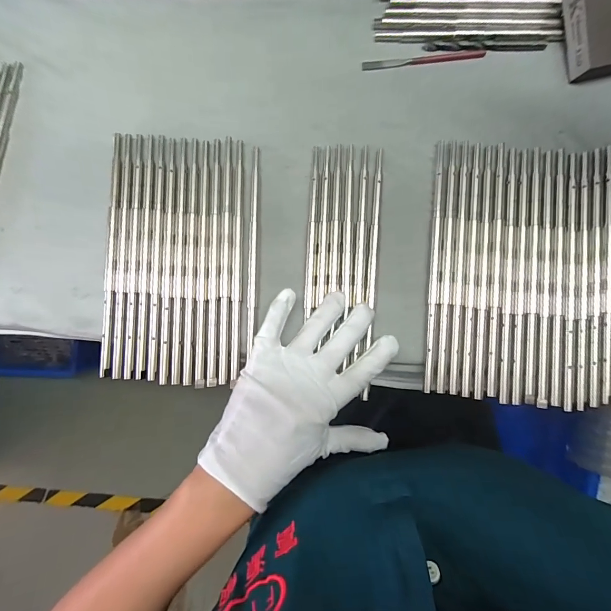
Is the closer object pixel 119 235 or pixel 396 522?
pixel 396 522

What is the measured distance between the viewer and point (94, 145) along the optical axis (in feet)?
1.020

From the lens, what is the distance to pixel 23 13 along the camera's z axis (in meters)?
0.331

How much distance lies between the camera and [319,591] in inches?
7.44

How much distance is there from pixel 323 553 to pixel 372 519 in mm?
35

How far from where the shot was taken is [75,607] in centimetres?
24.5

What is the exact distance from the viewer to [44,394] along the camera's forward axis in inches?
50.97

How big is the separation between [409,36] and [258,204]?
0.664ft

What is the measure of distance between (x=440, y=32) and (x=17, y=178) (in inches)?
15.68

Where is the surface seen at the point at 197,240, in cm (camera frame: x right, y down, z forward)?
(-9.3, -5.6, 30.2)

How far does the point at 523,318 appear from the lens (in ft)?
0.940

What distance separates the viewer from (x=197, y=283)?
0.298 metres

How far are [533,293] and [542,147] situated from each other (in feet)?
0.412

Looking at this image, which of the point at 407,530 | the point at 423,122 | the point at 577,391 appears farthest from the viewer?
the point at 423,122

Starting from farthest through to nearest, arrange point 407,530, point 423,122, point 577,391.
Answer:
point 423,122, point 577,391, point 407,530

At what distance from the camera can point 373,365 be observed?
27.4 cm

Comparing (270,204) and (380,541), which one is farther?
(270,204)

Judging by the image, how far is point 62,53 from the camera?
0.326 metres

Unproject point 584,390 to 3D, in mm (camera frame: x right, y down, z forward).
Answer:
(221, 67, 278)

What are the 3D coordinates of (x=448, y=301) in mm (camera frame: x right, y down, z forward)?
(118, -3, 290)

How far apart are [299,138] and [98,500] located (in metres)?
1.198

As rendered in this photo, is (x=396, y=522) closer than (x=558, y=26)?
Yes

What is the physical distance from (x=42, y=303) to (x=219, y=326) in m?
0.159
